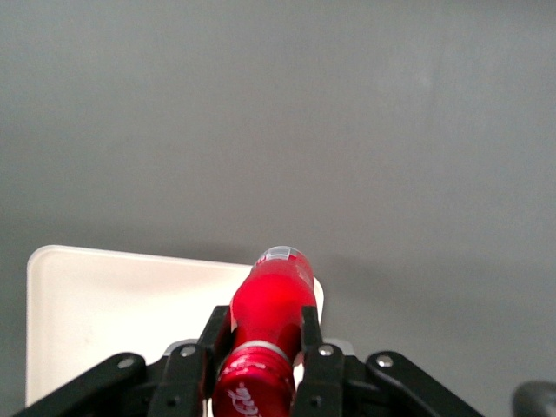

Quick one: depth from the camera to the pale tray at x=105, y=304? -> About 17.3 inches
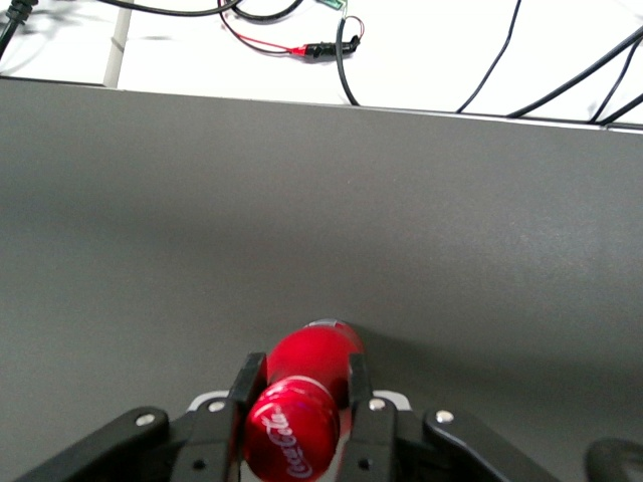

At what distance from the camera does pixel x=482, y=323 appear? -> About 11.2 inches
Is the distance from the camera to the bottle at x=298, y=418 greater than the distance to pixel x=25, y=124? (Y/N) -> N
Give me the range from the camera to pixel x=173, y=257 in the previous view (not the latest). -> About 17.0 inches
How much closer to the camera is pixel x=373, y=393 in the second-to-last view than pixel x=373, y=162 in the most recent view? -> 8.5 inches
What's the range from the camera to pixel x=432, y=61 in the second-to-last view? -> About 15.5 inches
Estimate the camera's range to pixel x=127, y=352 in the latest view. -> About 11.9 inches
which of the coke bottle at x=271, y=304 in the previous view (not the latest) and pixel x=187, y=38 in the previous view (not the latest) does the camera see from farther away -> Pixel x=187, y=38 in the previous view (not the latest)
